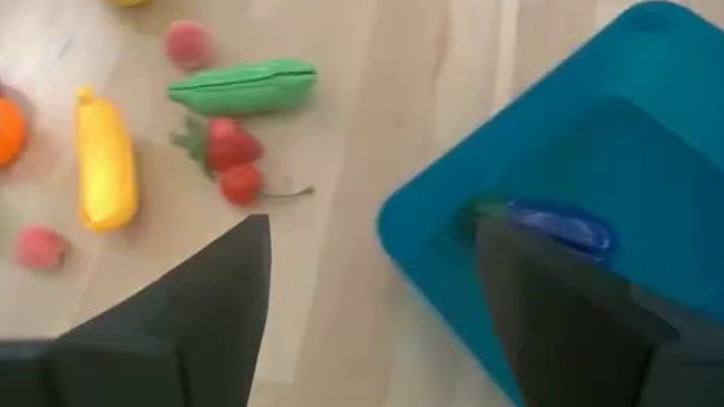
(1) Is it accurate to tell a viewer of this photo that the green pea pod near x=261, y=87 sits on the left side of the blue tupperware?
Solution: Yes.
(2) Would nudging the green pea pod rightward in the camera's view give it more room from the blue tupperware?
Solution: No.
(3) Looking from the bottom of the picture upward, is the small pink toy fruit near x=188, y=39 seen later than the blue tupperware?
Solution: Yes.
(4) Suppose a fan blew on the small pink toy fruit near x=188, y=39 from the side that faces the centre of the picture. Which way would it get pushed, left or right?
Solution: Left.
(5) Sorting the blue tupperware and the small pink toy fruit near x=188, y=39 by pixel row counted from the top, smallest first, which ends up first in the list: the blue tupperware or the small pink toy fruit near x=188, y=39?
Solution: The small pink toy fruit.
